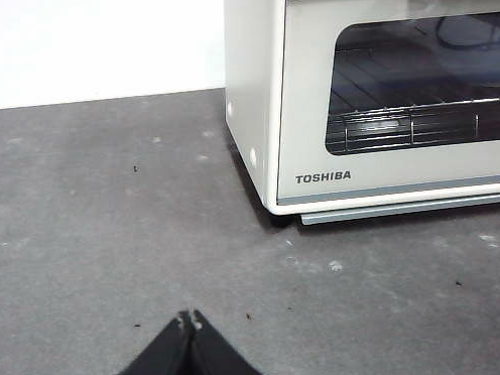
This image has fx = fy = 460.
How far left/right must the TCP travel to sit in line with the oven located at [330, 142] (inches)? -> That's 3.9 in right.
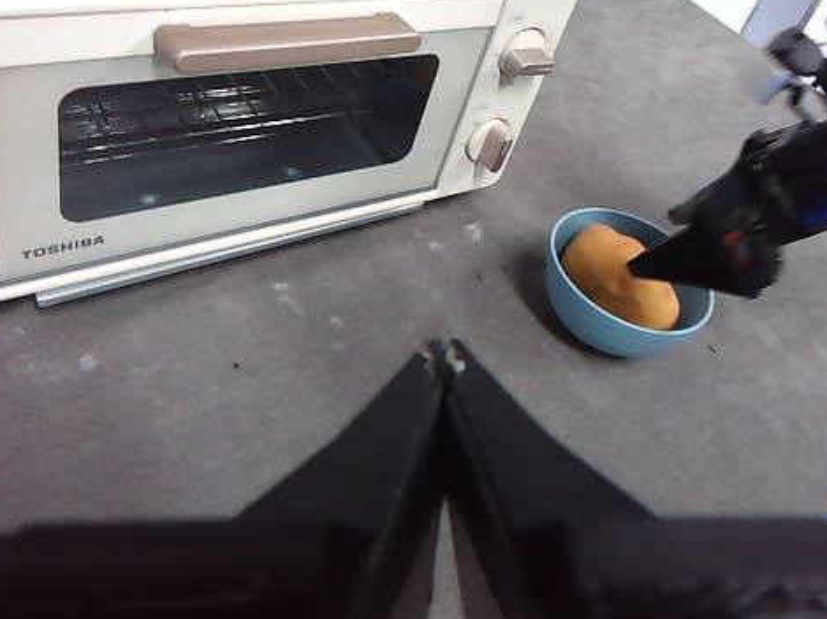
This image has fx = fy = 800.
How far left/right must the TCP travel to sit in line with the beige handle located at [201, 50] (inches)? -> That's 4.3 in left.
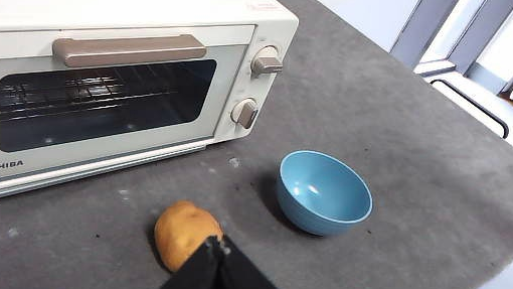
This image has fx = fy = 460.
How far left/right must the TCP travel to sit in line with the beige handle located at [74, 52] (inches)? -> That's 4.4 in left.
